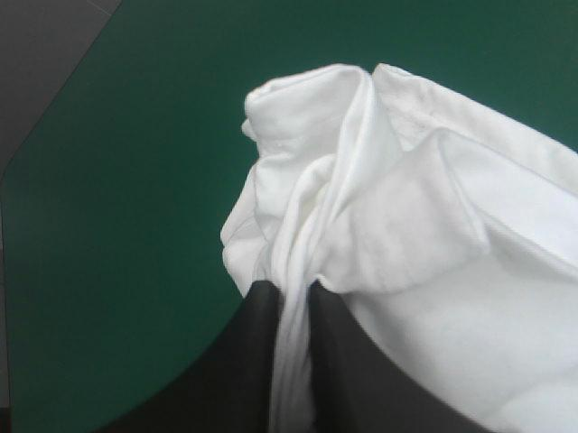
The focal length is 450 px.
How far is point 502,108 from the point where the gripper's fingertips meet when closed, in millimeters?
137

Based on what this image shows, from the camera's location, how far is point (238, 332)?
90 millimetres

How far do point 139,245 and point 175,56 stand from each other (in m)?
0.167

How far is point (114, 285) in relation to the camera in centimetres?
34.5

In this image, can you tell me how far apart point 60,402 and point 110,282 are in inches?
3.88

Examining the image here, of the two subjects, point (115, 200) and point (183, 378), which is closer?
point (183, 378)

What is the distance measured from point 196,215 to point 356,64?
5.70 inches

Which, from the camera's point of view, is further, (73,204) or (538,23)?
(73,204)

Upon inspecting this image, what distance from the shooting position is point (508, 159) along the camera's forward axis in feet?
0.550

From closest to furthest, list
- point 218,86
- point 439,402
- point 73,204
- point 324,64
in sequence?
point 439,402 < point 324,64 < point 218,86 < point 73,204

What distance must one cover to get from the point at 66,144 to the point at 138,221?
0.616ft

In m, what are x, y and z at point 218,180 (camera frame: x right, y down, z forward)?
(-0.048, -0.010, 0.304)

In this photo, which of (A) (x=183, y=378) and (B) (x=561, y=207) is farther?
(B) (x=561, y=207)

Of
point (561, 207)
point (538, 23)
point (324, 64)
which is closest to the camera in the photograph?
point (561, 207)

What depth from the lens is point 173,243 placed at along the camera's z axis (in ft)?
1.032

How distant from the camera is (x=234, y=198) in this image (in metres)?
0.289

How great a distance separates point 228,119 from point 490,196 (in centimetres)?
19.9

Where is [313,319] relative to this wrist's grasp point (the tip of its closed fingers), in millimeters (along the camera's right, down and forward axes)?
(4, -4, -22)

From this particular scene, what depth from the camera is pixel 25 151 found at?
1.788ft

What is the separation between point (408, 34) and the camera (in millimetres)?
241

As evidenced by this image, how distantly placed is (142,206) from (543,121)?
0.279m

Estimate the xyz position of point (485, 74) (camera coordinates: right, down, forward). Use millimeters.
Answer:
(91, -56, 206)

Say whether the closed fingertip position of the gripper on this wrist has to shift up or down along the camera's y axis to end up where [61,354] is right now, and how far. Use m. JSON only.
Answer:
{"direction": "down", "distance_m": 0.096}

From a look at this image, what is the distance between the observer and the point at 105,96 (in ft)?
1.480

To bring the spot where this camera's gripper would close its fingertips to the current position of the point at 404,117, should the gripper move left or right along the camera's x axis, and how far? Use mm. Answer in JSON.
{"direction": "right", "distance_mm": 54}

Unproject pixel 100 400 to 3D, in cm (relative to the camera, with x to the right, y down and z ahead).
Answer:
(-13.1, 14.4, 31.4)

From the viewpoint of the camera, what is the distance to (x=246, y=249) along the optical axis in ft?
0.794
